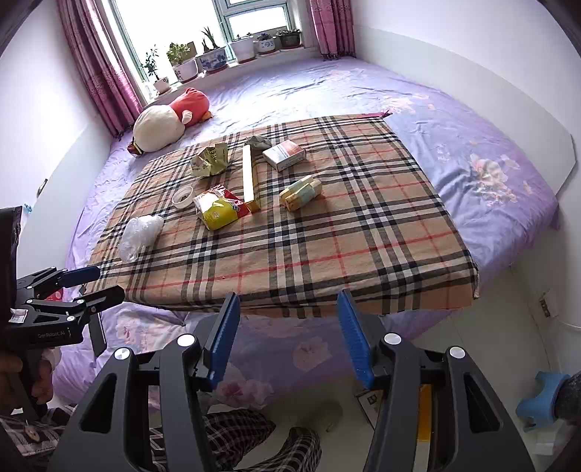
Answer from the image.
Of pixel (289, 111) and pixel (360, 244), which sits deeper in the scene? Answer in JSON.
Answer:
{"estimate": "pixel (289, 111)"}
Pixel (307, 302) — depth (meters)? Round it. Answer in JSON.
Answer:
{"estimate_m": 0.21}
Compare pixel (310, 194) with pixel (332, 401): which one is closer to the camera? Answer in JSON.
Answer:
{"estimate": "pixel (310, 194)"}
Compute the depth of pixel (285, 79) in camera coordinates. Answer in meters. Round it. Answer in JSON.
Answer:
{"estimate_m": 1.33}
